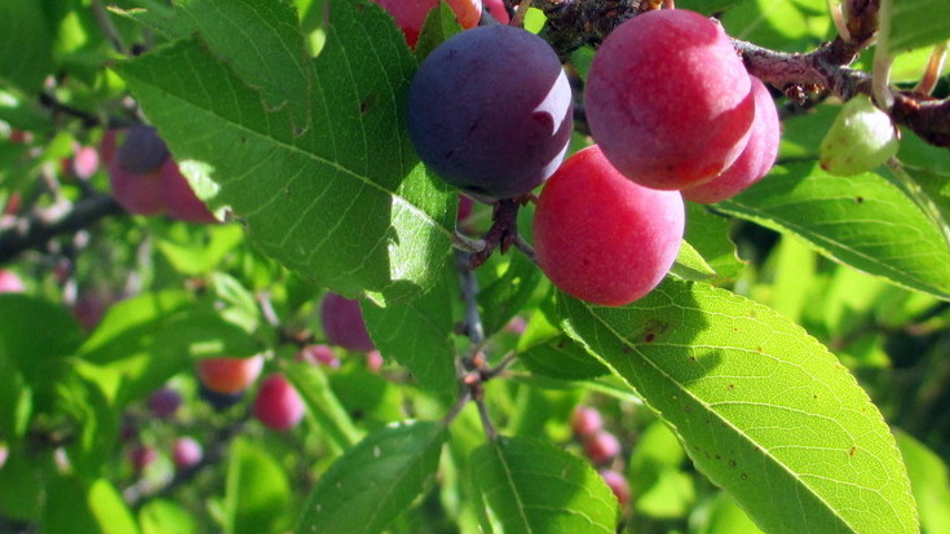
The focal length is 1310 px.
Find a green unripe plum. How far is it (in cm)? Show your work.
Pixel: (858, 138)
Opposite edges: (829, 172), (883, 111)
Size in the image = sqrt((883 - 829)^2 + (172 - 111)^2) = 81 px
Real size ≈ 1.1 cm
Depth = focal length * real size / size in the image = 1310 * 1.1 / 81 = 17.8 cm
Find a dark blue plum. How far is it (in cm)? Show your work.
Pixel: (491, 111)
Opposite edges: (489, 25), (494, 199)
Size in the image = sqrt((494 - 489)^2 + (199 - 25)^2) = 174 px
Real size ≈ 2.5 cm
Depth = focal length * real size / size in the image = 1310 * 2.5 / 174 = 18.8 cm
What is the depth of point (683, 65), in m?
0.18
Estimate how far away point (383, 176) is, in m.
0.19
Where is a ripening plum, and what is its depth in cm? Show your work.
Pixel: (668, 98)
Opposite edges: (655, 10), (681, 188)
Size in the image = sqrt((681 - 655)^2 + (188 - 10)^2) = 180 px
Real size ≈ 2.4 cm
Depth = focal length * real size / size in the image = 1310 * 2.4 / 180 = 17.5 cm
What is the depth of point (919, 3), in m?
0.16
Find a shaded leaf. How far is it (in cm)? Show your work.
Pixel: (317, 166)
Opposite edges: (164, 47), (446, 256)
Size in the image = sqrt((446 - 164)^2 + (256 - 47)^2) = 351 px
Real size ≈ 4.9 cm
Depth = focal length * real size / size in the image = 1310 * 4.9 / 351 = 18.3 cm
